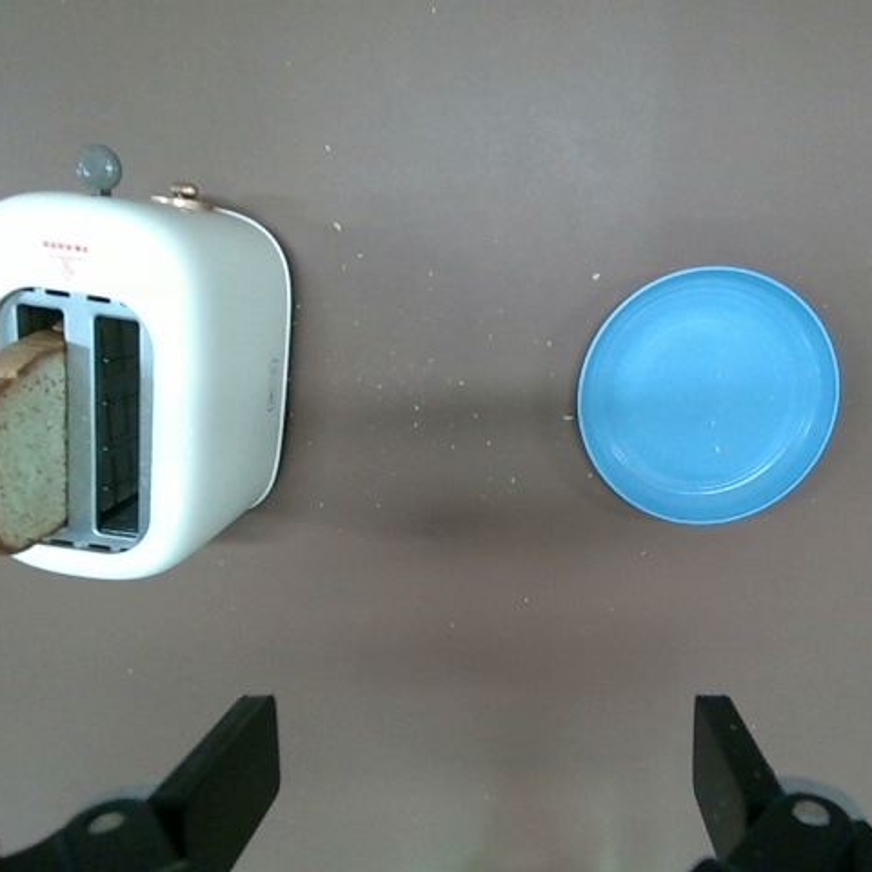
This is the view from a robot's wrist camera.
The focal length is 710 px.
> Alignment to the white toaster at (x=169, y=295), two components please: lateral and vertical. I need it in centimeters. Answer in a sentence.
The move is 18.7 centimetres to the left and 12.4 centimetres up.
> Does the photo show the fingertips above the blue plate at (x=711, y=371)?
No.
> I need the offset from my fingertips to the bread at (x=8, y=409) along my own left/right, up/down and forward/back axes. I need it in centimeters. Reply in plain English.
25.0 centimetres to the left, 6.3 centimetres up and 18.7 centimetres forward in the gripper frame.
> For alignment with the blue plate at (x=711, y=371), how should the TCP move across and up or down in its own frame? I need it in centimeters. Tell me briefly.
It's 14.8 centimetres to the right and 8.4 centimetres up.
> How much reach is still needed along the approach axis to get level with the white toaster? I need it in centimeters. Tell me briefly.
22.7 centimetres or so.
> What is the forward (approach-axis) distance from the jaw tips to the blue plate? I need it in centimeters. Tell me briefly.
It's 38.9 centimetres.
